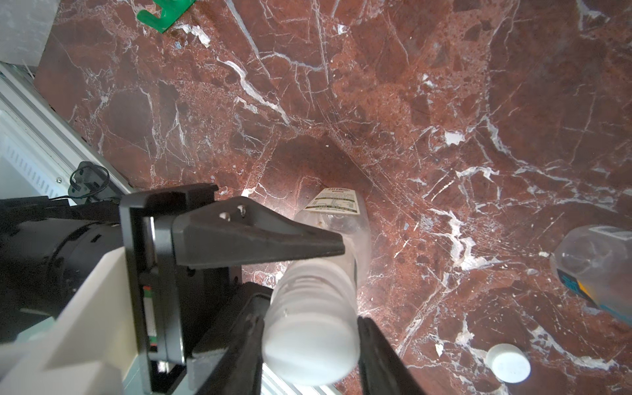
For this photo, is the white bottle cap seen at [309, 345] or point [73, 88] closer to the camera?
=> The white bottle cap seen at [309, 345].
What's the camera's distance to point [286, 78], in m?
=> 0.279 m.
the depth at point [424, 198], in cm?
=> 26.6 cm.
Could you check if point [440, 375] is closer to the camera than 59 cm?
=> Yes.
